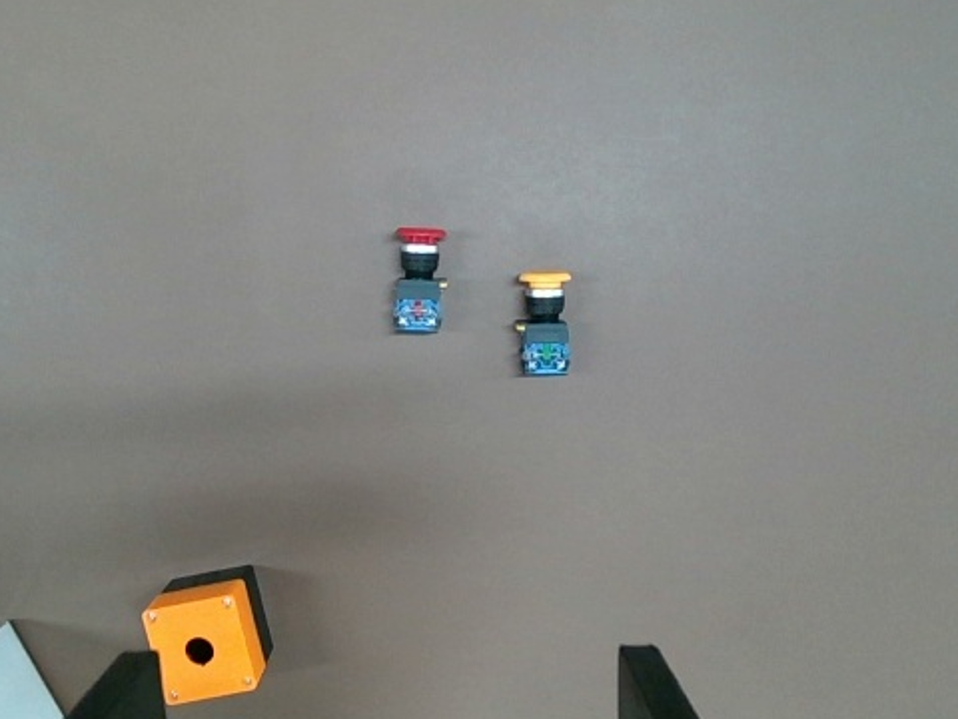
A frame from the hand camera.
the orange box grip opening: 8.7 centimetres
